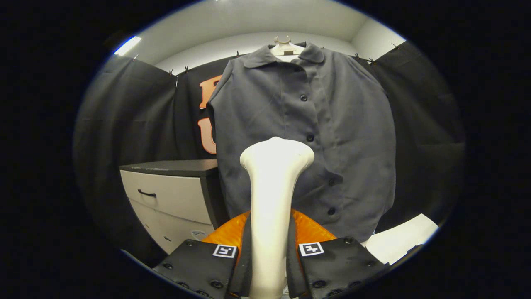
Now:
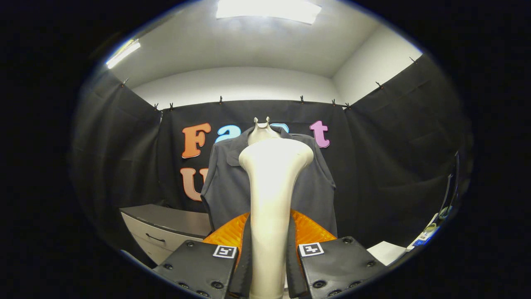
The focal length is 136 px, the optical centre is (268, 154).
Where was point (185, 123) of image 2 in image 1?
[202, 78]
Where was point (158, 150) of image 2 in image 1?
[174, 109]
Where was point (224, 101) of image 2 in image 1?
[242, 55]
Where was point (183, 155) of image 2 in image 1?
[200, 106]
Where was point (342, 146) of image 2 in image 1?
hidden
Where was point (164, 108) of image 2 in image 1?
[180, 72]
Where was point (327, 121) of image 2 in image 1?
hidden
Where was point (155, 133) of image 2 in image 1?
[171, 94]
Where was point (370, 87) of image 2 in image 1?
[389, 46]
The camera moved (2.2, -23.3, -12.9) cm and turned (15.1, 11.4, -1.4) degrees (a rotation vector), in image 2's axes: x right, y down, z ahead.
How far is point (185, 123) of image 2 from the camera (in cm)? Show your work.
In image 1: (202, 78)
Lens distortion: too large to triangulate
Depth: about 125.4 cm
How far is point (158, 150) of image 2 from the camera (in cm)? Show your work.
In image 1: (174, 109)
Lens distortion: too large to triangulate
Depth: about 112.8 cm
